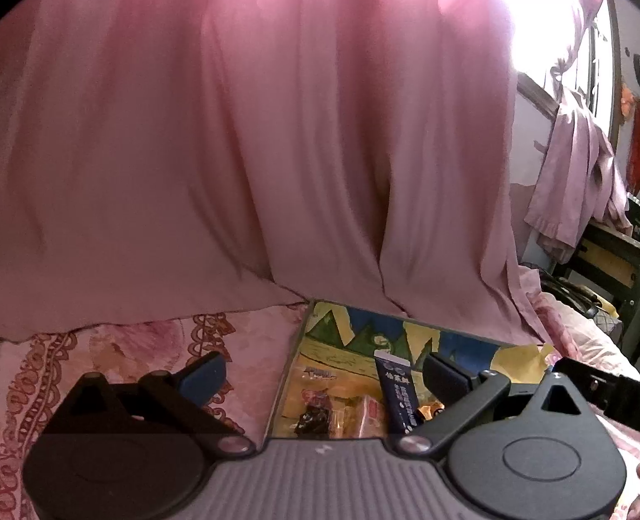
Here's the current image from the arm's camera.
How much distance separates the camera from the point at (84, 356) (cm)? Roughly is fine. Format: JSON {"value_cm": 22}
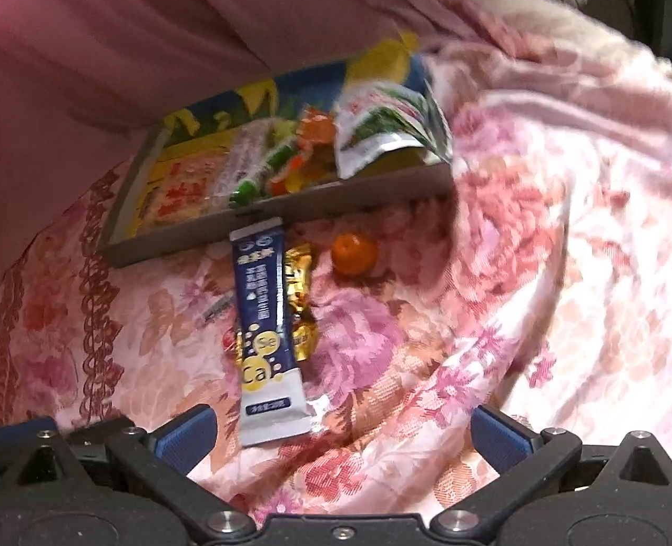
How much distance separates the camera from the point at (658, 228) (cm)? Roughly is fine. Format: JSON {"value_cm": 23}
